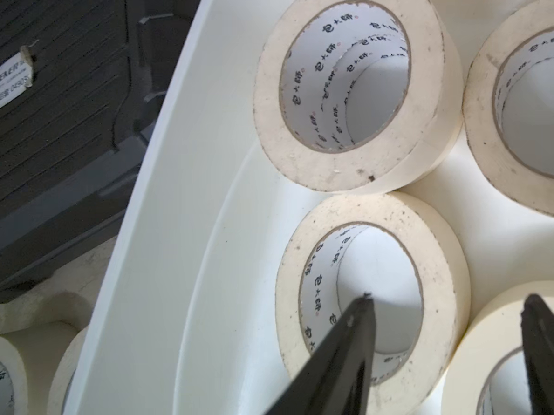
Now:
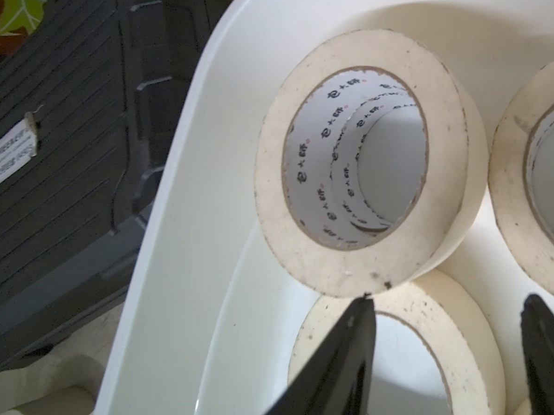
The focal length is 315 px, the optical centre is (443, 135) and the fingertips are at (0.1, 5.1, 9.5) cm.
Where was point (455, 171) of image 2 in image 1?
[432, 84]
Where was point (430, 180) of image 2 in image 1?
[411, 91]
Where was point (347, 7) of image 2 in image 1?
out of view
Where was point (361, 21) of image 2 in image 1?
out of view
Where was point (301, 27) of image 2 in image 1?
out of view
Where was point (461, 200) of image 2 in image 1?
[437, 108]
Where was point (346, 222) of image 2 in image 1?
[335, 146]
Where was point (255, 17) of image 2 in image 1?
out of view
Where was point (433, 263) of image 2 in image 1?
[412, 171]
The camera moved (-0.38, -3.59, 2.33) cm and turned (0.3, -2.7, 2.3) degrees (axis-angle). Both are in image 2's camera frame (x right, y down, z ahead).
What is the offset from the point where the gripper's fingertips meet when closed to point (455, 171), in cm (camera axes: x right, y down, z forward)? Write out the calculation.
Match in image 1: (432, 84)
Lens distortion: small, but non-square pixels can throw off triangulation
Estimated depth ≈ 12.8 cm
Right of the camera = (x − centre x) × depth ÷ focal length = (455 − 443) × 12.8 ÷ 315 = 0.5 cm
Down from the camera = (y − centre y) × depth ÷ focal length = (171 − 135) × 12.8 ÷ 315 = 1.5 cm
Offset = (right, down, depth) − fingertips = (0.5, 1.5, 12.8) − (0.1, 5.1, 9.5) = (0.4, -3.6, 3.3) cm
Would the fingertips close on that exact spot? no
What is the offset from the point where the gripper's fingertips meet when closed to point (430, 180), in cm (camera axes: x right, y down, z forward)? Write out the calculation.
Match in image 1: (411, 91)
Lens distortion: small, but non-square pixels can throw off triangulation
Estimated depth ≈ 13.1 cm
Right of the camera ≈ -0.5 cm
Down from the camera ≈ 1.7 cm
Offset = (right, down, depth) − fingertips = (-0.5, 1.7, 13.1) − (0.1, 5.1, 9.5) = (-0.6, -3.4, 3.6) cm
Would the fingertips close on that exact spot? no
